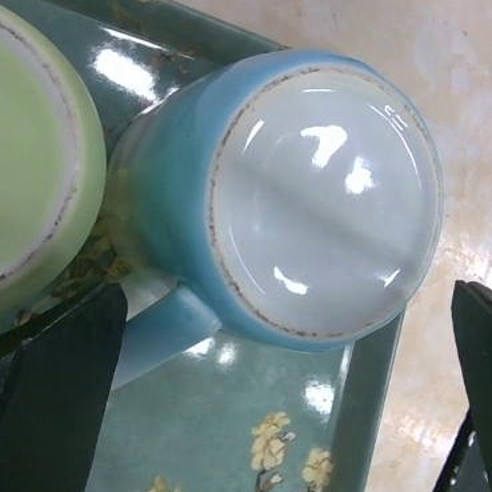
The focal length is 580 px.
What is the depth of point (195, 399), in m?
0.23
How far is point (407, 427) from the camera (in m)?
0.29
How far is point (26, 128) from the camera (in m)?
0.10
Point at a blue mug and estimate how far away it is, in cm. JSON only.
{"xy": [275, 188], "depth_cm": 14.2}
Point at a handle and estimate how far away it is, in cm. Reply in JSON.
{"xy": [176, 323], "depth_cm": 13.8}
